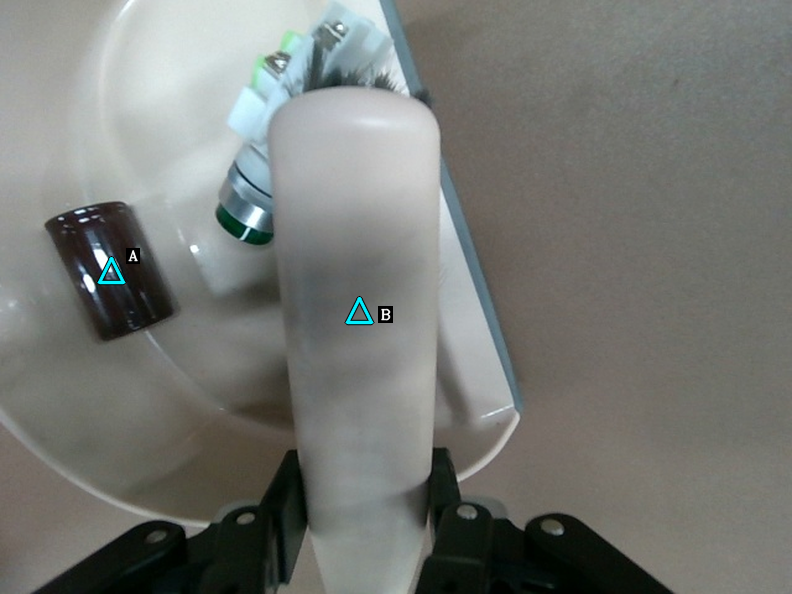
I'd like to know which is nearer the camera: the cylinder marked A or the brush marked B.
brush
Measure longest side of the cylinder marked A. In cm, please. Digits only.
5.4
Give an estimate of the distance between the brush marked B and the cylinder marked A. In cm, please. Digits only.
13.3
